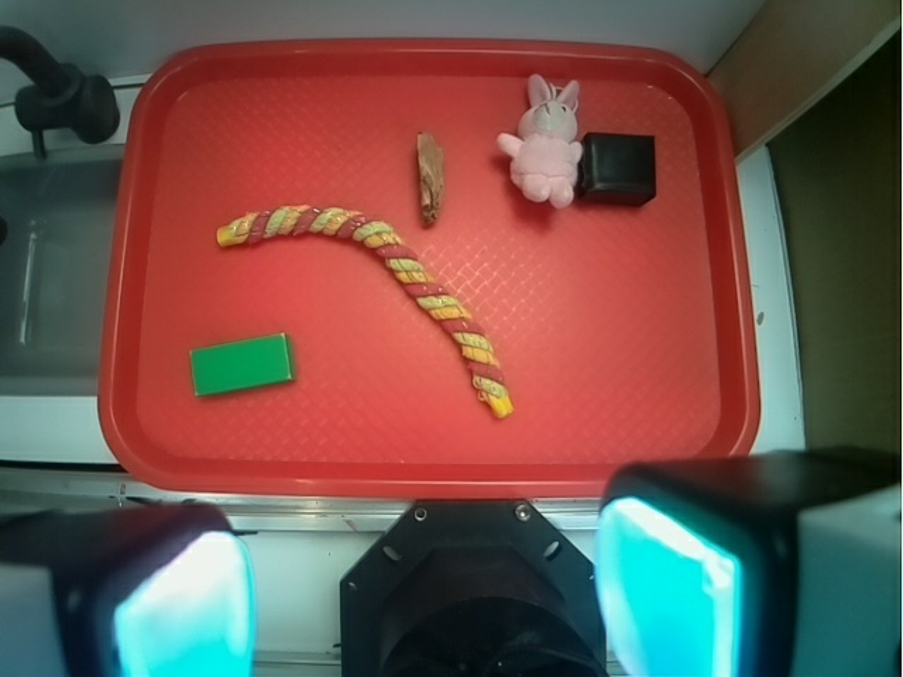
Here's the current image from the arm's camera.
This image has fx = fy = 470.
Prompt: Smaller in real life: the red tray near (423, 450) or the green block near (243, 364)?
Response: The green block

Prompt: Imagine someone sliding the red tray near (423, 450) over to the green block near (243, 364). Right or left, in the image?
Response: Left

